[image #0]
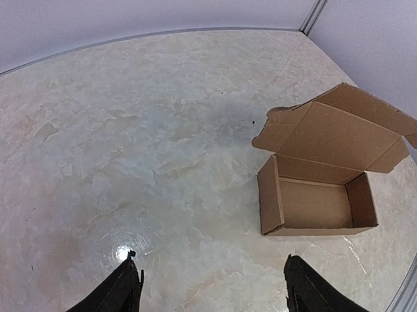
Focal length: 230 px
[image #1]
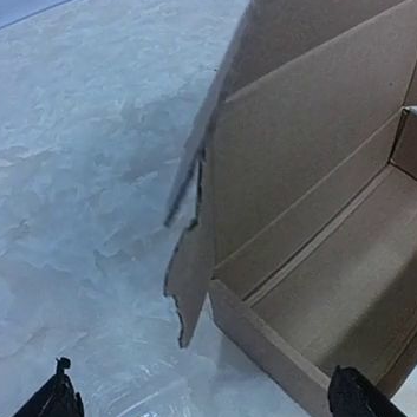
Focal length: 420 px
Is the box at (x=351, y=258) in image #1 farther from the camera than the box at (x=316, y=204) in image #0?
No.
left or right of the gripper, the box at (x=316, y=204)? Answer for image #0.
right
